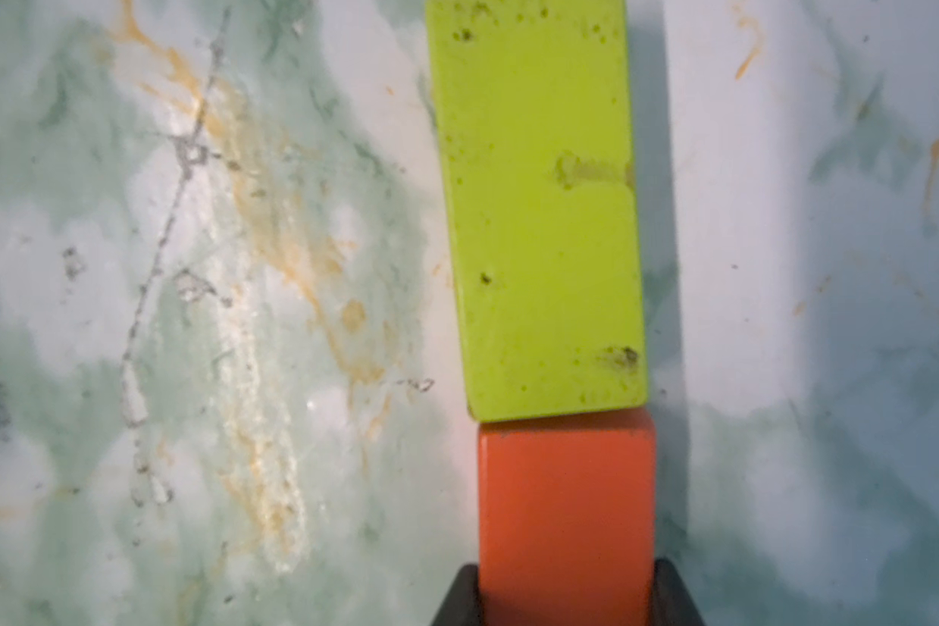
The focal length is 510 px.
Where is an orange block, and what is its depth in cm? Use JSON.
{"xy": [569, 473], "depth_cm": 8.0}
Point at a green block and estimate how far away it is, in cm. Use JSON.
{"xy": [528, 50], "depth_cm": 7.4}
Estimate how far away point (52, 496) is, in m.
0.09
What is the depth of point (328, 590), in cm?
9.7
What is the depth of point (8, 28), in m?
0.08
